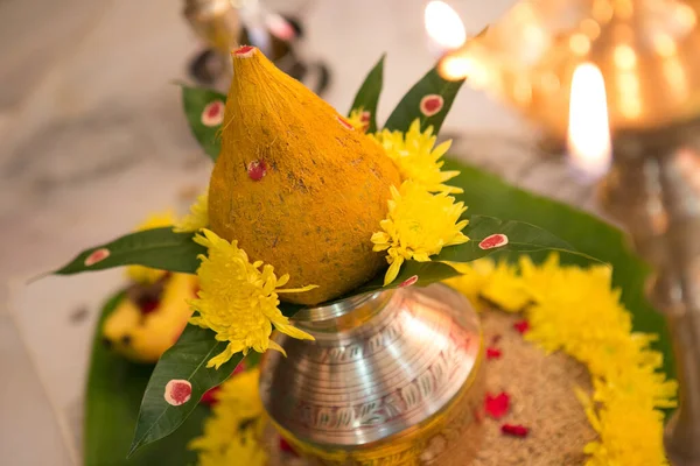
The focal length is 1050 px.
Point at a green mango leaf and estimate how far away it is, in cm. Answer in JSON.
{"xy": [474, 251], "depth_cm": 48.5}
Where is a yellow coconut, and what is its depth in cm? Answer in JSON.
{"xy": [298, 182], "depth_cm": 48.5}
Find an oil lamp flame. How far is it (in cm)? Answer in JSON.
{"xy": [588, 122], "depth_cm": 67.9}
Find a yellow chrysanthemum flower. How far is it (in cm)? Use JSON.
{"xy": [239, 299], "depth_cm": 48.2}
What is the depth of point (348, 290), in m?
0.512
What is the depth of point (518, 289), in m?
0.680
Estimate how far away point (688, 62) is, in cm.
71.2
